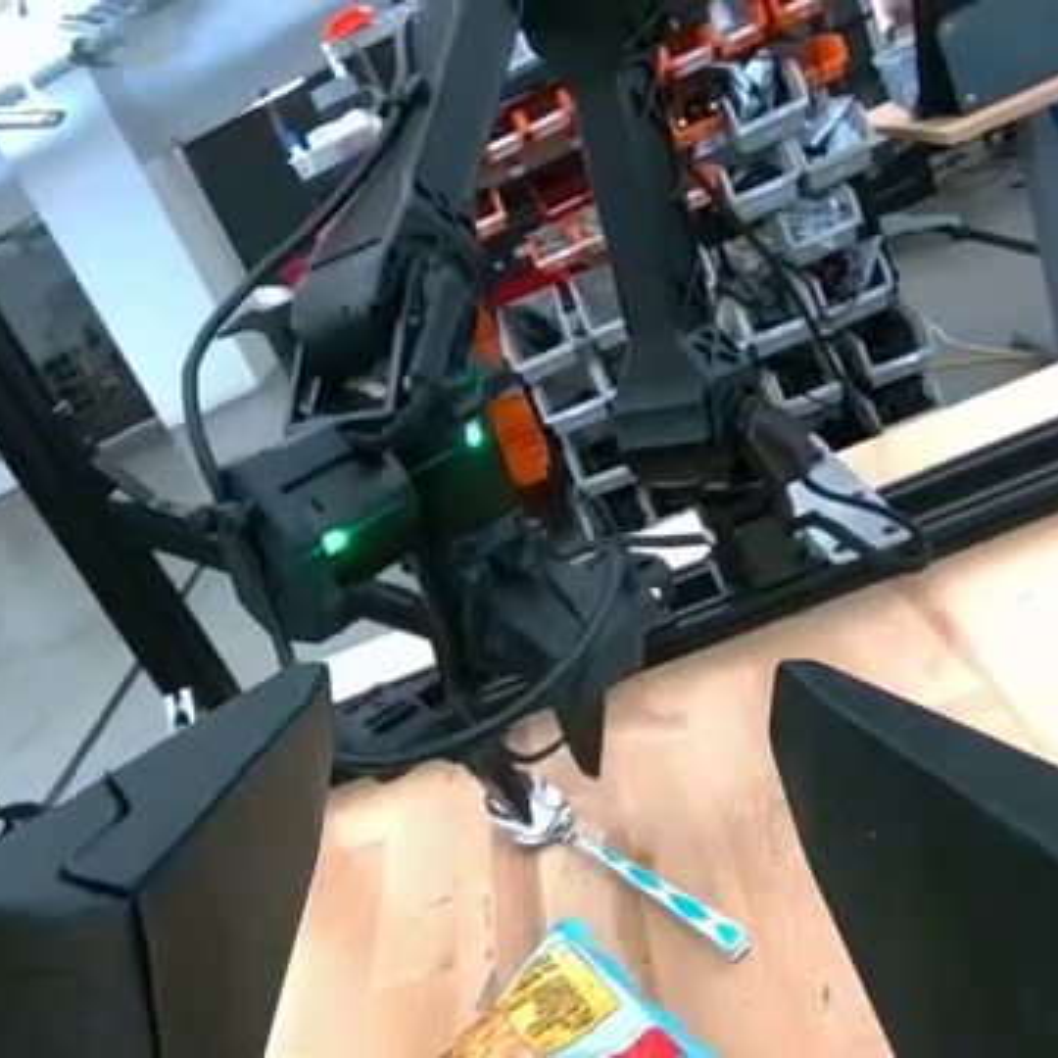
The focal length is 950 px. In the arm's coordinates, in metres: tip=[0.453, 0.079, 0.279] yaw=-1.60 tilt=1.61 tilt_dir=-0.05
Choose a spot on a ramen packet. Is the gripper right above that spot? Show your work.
Ramen packet: at (574, 1012)
Spot straight below the gripper: below the image
Offset right in the image ≈ -0.073 m
Offset up in the image ≈ 0.186 m
Image right, in the arm's axes = (cos(yaw), sin(yaw)) = (cos(-1.60), sin(-1.60)) = (-0.029, -1.000)
Image up, in the arm's axes = (-sin(yaw), cos(yaw)) = (1.000, -0.029)
Move = offset right × image right + offset up × image up = -0.073 × (-0.029, -1.000) + 0.186 × (1.000, -0.029) = (0.188, 0.068) m
Goal = tip + move = (0.453, 0.079) + (0.188, 0.068) = (0.641, 0.147) m
Distance to move = √(0.188² + 0.068²) = 0.200 m
Lined up (within 0.02 m)? 0.200 ≥ 0.02, so no
